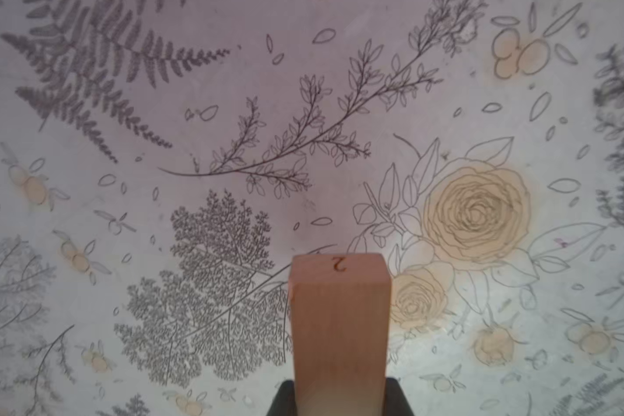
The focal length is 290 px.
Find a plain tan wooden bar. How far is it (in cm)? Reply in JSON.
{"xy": [339, 286], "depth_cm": 6.6}
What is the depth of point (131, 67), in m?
0.115
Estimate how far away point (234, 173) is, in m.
0.123
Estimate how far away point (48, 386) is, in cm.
18.6
